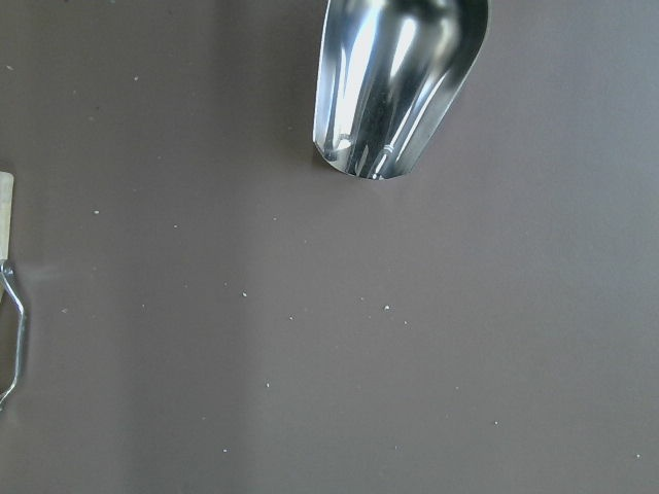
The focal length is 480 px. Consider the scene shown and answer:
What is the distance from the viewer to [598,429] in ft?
1.16

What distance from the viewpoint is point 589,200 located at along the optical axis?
33.6cm

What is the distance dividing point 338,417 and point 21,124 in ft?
0.99

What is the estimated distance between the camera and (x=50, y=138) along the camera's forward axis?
326 mm

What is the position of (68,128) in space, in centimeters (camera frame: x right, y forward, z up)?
(-17.9, 32.5, 8.0)

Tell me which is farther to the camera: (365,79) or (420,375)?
(420,375)

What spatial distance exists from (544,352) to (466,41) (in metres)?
0.22

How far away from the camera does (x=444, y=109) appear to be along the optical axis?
0.30 m

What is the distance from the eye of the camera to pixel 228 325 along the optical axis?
13.44 inches

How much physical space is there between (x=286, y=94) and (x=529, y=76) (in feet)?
0.55

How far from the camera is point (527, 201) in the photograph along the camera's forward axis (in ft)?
1.10

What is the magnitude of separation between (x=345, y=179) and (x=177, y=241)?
0.411ft

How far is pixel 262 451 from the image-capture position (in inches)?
13.86

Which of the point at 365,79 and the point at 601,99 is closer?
the point at 365,79

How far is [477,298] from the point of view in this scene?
0.34m

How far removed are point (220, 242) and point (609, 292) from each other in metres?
0.28

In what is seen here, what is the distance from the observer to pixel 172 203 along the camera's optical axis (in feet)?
1.09

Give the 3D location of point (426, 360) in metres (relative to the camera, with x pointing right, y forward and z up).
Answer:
(0.070, 0.347, -0.084)

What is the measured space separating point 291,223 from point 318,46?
121 millimetres

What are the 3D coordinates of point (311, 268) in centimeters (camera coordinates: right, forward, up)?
(-1.4, 33.8, -1.6)

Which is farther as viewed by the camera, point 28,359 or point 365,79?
point 28,359
